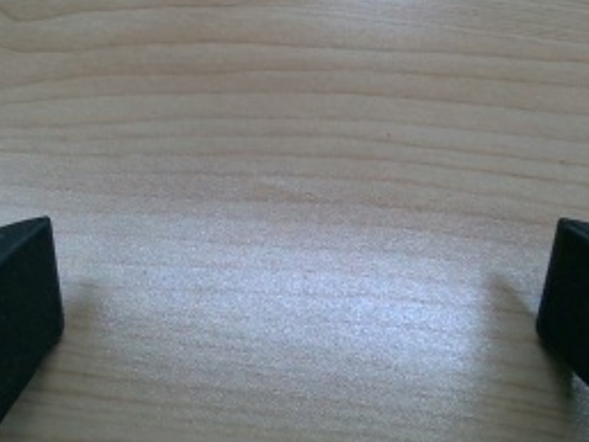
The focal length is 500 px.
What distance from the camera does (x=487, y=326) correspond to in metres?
0.107

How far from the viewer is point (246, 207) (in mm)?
113

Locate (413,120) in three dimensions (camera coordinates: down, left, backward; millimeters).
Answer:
(-25, -30, -127)

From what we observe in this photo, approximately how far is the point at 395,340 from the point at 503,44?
9.1 centimetres

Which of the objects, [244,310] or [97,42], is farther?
[97,42]

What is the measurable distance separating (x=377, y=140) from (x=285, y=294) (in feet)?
0.150

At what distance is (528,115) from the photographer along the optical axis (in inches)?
5.13

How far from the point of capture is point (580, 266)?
0.272ft

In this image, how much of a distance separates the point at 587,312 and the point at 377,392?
0.126 feet

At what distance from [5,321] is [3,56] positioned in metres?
0.092

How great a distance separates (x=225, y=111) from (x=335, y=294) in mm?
54

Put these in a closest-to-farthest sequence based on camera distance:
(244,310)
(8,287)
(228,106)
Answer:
(8,287) → (244,310) → (228,106)

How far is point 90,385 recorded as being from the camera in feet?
0.305

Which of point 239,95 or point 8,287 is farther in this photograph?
point 239,95

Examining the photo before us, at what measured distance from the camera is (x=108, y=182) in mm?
113

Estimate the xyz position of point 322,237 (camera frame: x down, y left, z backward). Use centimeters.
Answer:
(0.3, -0.6, -11.1)

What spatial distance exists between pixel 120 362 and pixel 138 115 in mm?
61

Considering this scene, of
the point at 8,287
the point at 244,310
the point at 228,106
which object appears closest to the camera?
the point at 8,287

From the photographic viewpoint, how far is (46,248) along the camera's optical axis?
82 millimetres

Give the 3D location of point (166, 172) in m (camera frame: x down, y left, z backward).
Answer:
(-0.011, 0.030, -0.115)

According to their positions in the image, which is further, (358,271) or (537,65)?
(537,65)

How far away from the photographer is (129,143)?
11.8cm

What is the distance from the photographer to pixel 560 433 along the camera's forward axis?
9.9 centimetres
